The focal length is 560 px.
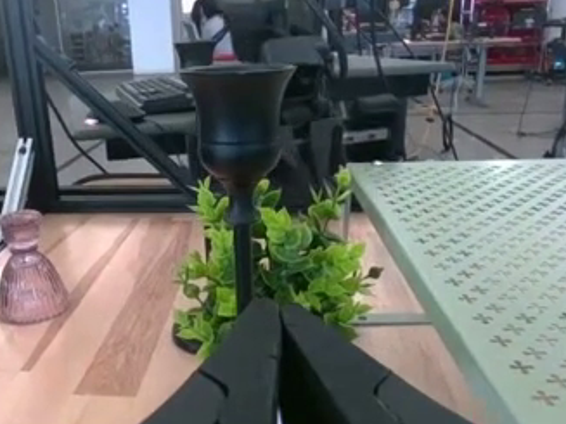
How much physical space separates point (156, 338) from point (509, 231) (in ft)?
0.902

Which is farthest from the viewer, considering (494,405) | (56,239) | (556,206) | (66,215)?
(66,215)

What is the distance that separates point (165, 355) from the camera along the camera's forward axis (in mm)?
420

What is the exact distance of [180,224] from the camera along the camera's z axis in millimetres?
687

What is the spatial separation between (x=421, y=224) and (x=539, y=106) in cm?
426.6

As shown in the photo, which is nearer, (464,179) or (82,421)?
(82,421)

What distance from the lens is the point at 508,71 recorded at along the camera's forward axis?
4.396 meters

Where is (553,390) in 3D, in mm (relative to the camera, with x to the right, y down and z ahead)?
(79, 53, 173)

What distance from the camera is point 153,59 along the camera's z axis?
12.738ft

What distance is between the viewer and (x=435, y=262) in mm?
262

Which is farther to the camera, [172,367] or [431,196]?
[172,367]

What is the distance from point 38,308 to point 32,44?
1.233 ft

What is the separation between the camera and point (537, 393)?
17.2cm

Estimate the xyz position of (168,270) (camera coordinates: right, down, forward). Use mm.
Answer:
(-118, 60, 563)

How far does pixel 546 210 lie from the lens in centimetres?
33.3

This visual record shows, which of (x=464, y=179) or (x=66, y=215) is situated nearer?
(x=464, y=179)

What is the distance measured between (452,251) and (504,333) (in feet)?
0.244

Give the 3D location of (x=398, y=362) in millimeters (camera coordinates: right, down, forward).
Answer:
(83, 110, 416)

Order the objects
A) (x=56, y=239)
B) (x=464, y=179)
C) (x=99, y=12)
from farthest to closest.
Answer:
(x=99, y=12) > (x=56, y=239) > (x=464, y=179)

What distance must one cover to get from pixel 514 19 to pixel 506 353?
4.599m

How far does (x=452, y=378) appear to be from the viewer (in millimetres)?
398

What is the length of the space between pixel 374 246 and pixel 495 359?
1.420 ft

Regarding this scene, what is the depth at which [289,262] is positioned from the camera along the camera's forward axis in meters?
0.285
